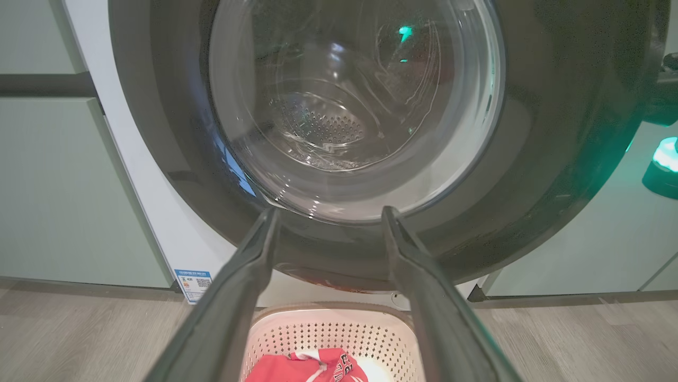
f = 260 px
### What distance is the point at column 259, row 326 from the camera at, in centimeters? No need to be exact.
Close to 43 centimeters.

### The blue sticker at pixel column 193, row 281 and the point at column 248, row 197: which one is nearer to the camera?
Looks like the point at column 248, row 197.

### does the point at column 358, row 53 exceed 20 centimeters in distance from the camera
Yes.

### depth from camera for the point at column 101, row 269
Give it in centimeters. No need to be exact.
Roughly 50 centimeters.

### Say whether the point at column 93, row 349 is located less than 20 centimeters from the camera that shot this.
No.

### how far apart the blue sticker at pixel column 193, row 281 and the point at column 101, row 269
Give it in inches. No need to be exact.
I'd say 7 inches.

